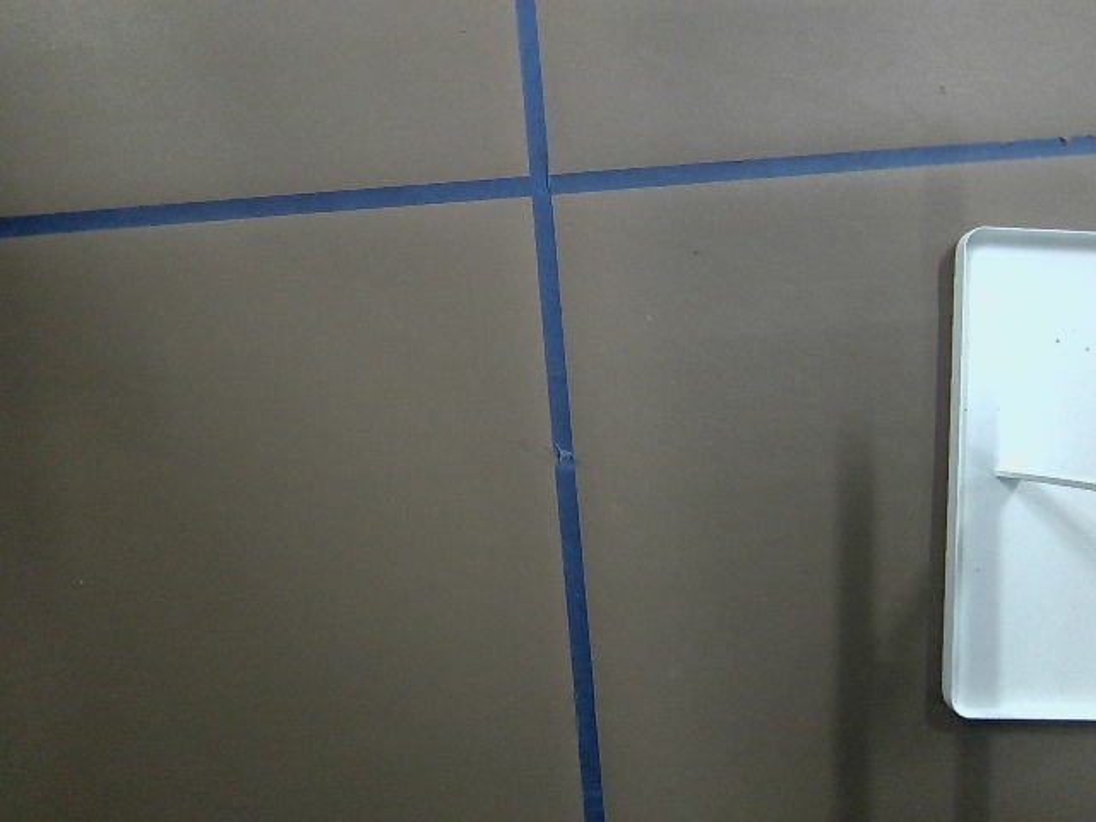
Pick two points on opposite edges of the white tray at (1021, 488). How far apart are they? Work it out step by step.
Real size ≈ 24.3 cm
Edges: (1019, 230), (1019, 718)
Size in the image = 718 - 230 = 488 px
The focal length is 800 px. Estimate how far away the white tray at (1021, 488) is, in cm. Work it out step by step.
Distance from the camera = focal length · real size / size in the image = 800 · 24.3 / 488 = 39.8 cm
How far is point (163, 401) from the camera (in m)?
0.385
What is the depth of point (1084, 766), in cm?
39.6
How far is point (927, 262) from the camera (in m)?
0.398
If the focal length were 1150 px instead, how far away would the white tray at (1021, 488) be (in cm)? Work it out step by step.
Distance from the camera = focal length · real size / size in the image = 1150 · 24.3 / 488 = 57.3 cm
